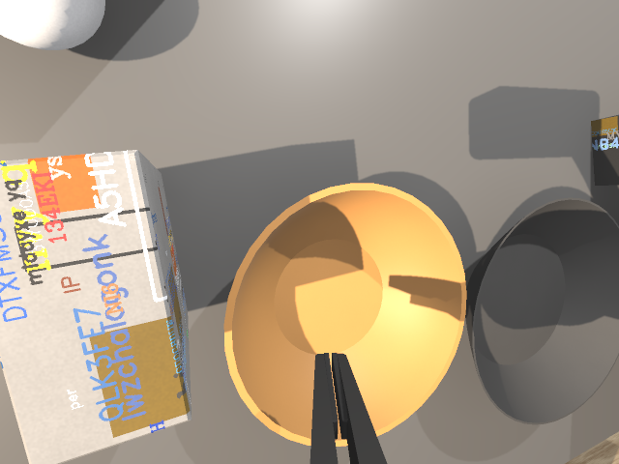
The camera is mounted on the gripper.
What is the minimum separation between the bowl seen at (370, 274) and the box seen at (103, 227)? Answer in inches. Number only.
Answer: 0.5
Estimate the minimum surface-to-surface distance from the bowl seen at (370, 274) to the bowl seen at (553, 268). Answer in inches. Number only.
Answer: 0.3
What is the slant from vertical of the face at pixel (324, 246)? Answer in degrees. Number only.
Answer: 89
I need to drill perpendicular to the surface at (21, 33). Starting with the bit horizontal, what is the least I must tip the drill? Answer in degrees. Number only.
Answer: 15
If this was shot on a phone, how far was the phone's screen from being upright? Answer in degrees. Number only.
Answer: 69
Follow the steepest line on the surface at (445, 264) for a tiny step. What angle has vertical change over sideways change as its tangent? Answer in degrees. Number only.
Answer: 69
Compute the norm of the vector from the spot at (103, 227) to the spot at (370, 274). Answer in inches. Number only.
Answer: 5.6
